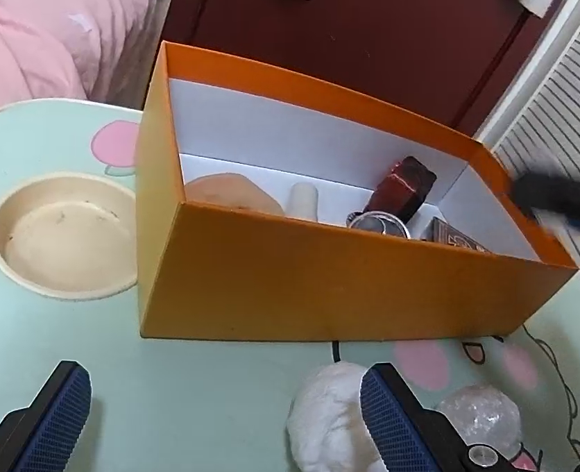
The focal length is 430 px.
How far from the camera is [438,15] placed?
0.822 meters

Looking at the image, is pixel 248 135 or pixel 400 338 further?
pixel 248 135

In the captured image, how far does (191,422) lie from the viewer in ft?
0.442

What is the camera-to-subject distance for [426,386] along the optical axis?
19.4cm

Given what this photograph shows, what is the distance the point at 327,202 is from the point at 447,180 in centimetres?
11.5

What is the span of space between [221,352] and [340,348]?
5.7cm

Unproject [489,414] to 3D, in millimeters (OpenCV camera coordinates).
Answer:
(88, 73, 157)

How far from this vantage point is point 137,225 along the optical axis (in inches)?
7.20

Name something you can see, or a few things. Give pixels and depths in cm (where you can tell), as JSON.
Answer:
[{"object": "orange box", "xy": [337, 292], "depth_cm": 15.6}, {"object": "dark red door", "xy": [399, 1], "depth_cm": 80.3}, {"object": "crumpled white cloth", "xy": [344, 459], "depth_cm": 12.0}, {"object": "clear crumpled wrapper", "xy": [483, 417]}]

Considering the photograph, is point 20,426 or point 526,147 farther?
point 526,147

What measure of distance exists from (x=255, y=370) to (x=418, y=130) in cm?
19.6

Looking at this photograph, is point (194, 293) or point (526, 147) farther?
point (526, 147)

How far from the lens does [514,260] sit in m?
0.179

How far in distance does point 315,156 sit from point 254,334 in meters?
0.139

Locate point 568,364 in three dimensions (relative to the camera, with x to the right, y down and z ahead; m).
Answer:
(0.224, 0.095, 0.274)

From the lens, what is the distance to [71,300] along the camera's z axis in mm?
146

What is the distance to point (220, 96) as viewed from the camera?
22.1 centimetres

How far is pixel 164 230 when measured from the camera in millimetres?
123
